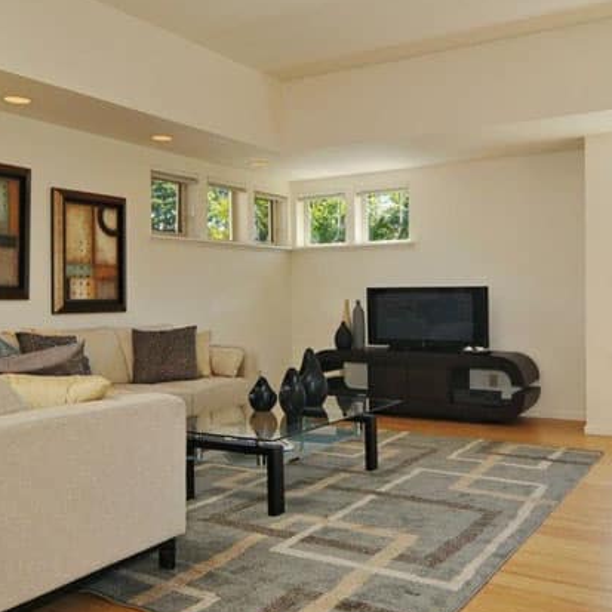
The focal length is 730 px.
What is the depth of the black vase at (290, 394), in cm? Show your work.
Endpoints: (286, 370), (296, 419)
True size ≈ 28.0 cm
Size in pixels = √((296 - 286)² + (419 - 370)²) = 50 px
Depth = focal length × true size / size in pixels = 730 × 28.0 / 50 = 408.8 cm
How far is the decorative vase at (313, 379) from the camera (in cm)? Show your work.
Endpoints: (308, 348), (319, 411)
True size ≈ 36.9 cm
Size in pixels = √((319 - 308)² + (411 - 348)²) = 64 px
Depth = focal length × true size / size in pixels = 730 × 36.9 / 64 = 420.9 cm
